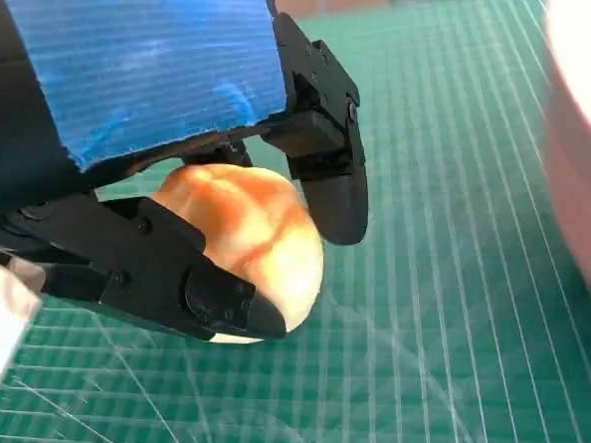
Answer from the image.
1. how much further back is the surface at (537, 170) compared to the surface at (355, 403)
5.5 cm
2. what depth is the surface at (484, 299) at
16.8 cm
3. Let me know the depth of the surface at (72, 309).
20.2 cm
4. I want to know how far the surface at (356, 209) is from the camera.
14.6 cm
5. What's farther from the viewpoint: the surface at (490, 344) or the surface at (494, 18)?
the surface at (494, 18)
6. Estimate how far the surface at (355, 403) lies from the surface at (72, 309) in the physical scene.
15.2 cm
